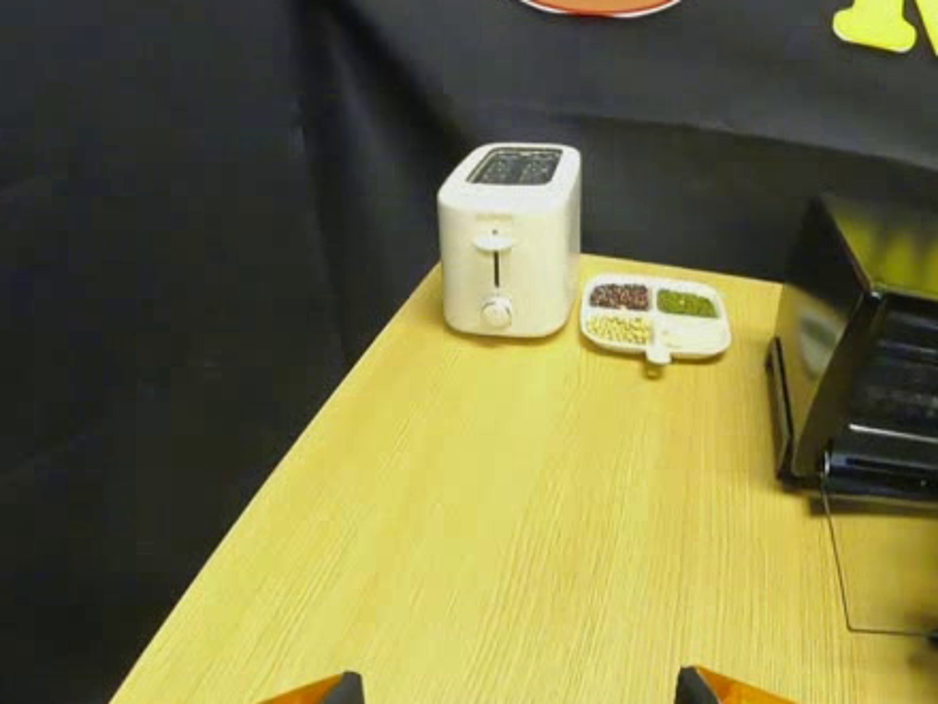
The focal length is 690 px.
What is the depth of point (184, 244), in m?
0.65
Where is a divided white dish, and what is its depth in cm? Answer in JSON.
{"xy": [655, 316], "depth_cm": 67.2}
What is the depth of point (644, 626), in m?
0.39
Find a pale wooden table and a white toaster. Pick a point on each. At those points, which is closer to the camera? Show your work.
Pale wooden table: at (506, 574), depth ≈ 42.0 cm
White toaster: at (506, 237), depth ≈ 55.8 cm
Compare the depths: 42.0 < 55.8
Answer: pale wooden table
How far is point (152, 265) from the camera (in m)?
0.62
